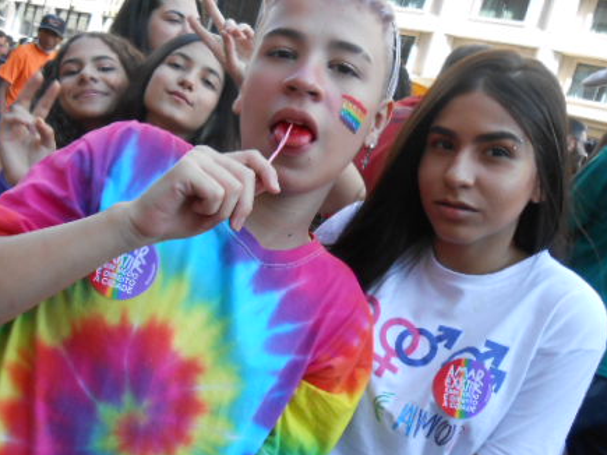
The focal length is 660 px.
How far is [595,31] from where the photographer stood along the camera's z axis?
2600 centimetres

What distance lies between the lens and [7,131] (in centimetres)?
182

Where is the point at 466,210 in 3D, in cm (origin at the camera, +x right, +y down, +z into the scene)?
(34, -4, 143)

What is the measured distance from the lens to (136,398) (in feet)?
3.52

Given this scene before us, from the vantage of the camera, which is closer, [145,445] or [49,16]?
[145,445]

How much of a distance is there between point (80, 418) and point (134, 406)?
0.09 meters

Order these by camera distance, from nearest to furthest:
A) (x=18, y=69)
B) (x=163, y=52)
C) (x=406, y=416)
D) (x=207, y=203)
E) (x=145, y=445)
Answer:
(x=207, y=203)
(x=145, y=445)
(x=406, y=416)
(x=163, y=52)
(x=18, y=69)

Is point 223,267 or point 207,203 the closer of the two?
point 207,203

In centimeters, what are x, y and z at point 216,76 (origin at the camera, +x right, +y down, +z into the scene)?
(-31, -54, 233)

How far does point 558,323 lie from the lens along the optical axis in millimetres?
1388

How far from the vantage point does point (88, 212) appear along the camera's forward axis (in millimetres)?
1112

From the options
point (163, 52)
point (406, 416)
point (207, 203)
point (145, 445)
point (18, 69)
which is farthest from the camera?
point (18, 69)

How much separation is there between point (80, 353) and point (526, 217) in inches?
41.3

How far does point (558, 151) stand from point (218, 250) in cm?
84

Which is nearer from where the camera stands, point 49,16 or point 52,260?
point 52,260

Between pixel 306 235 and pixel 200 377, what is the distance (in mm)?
377

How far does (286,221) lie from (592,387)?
190 cm

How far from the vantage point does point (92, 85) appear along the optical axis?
244 centimetres

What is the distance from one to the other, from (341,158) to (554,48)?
89.7 ft

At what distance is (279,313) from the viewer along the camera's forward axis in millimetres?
1209

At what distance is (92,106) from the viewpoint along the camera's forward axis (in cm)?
242

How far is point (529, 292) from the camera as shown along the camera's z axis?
1434 millimetres

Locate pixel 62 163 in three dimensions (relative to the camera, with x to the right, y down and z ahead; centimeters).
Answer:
(-42, -11, 112)
